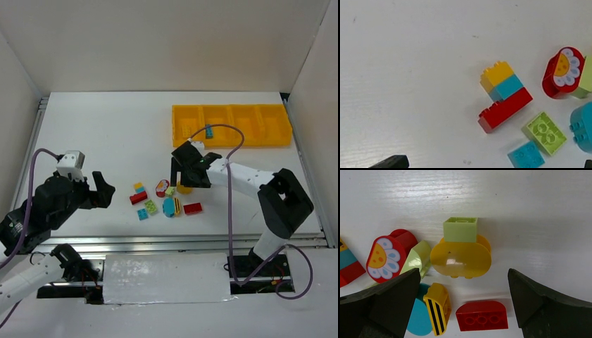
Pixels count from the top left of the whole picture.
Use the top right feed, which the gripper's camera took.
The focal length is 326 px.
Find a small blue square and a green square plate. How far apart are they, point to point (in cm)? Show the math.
Small blue square: at (525, 159), depth: about 38.6 cm
Green square plate: at (546, 132), depth: about 40.3 cm
Difference in the image plane: about 4.1 cm
Depth difference = 40.3 - 38.6 = 1.7 cm
Straight-line distance = sqrt(difference in the image plane^2 + depth difference^2) = sqrt(4.1^2 + 1.7^2) = 4.4 cm
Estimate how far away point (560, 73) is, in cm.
40.4
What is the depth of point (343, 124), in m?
0.35
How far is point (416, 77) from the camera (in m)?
0.38
